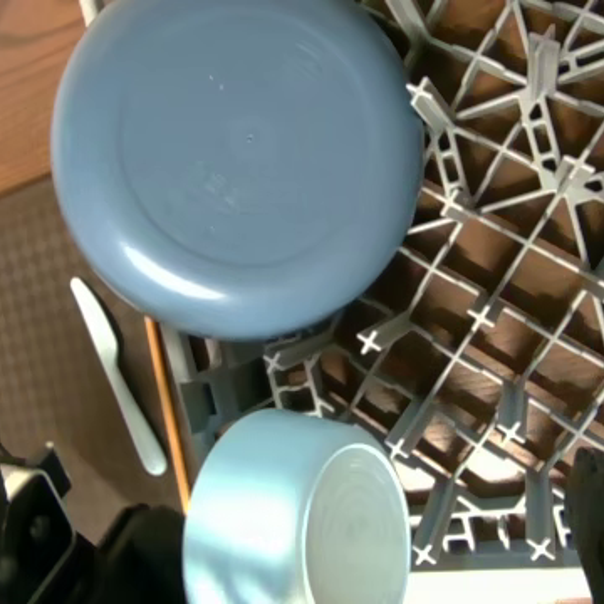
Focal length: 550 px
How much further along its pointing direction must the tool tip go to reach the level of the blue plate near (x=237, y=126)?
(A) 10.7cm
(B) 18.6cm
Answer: B
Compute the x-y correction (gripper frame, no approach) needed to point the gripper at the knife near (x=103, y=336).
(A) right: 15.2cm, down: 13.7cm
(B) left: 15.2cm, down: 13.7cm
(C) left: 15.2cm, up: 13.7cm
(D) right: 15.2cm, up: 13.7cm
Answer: B
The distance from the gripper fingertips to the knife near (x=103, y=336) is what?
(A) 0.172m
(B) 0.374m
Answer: B
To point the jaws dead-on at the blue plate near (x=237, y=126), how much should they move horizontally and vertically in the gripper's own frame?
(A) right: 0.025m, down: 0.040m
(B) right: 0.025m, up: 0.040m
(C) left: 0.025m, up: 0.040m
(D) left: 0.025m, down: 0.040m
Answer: C
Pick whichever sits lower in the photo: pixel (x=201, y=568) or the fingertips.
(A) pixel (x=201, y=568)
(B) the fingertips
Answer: A
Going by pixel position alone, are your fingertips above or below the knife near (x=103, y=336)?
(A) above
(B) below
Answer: B
